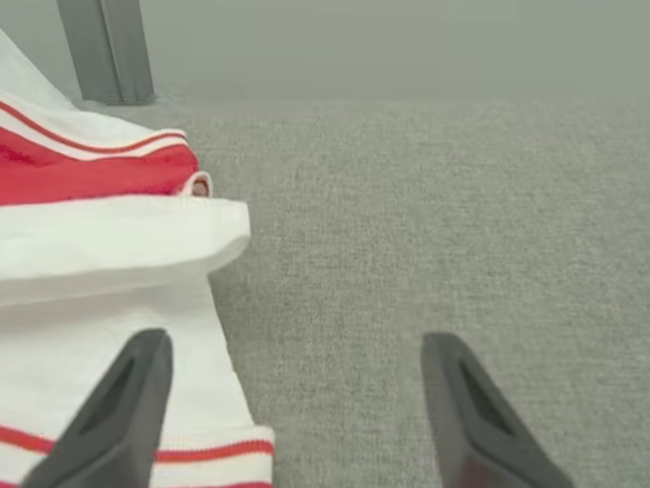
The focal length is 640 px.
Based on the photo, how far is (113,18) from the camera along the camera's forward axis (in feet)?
1.959

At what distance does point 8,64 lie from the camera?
0.284m

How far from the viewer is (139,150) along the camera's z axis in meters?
0.263

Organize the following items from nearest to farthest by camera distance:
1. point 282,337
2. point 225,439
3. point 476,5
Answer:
1. point 225,439
2. point 282,337
3. point 476,5

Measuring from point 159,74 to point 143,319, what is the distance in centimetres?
50.4

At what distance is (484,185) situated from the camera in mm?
271

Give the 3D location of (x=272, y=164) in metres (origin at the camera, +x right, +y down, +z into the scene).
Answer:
(-0.023, -0.035, 0.286)

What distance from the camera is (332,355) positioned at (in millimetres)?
190

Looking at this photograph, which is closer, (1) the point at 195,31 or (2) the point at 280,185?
(2) the point at 280,185

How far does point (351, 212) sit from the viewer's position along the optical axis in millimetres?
251

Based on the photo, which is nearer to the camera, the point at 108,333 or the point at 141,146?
the point at 108,333

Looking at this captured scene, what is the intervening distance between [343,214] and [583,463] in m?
0.124

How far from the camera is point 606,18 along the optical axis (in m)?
0.608

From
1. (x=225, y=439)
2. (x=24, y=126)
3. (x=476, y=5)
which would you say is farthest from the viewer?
(x=476, y=5)

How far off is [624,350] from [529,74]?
490 mm

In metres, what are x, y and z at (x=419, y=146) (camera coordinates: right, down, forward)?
(0.042, -0.044, 0.303)

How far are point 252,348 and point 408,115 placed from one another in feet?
0.601

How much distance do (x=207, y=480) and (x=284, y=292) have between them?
0.275 feet

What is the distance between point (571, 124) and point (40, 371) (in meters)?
0.268

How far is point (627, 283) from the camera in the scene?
0.728 feet

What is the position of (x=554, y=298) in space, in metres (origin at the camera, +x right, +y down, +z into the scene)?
(0.074, 0.018, 0.214)

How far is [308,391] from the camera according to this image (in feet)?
0.587

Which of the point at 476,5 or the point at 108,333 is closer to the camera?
the point at 108,333
